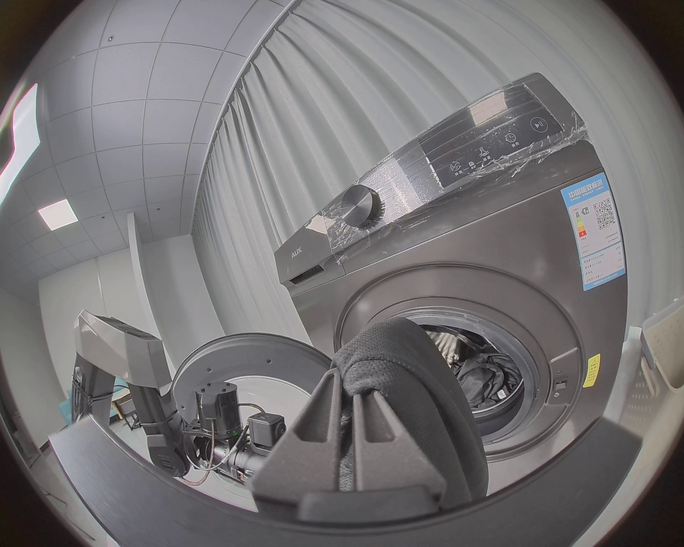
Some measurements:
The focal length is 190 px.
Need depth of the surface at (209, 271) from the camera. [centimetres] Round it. ~298cm
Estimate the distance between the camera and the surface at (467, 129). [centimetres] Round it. ~15cm
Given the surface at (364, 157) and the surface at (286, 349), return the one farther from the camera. the surface at (364, 157)
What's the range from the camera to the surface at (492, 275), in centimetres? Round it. ~18cm
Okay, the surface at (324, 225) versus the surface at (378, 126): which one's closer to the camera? the surface at (324, 225)
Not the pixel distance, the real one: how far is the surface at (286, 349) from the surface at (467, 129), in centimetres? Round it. ~45cm
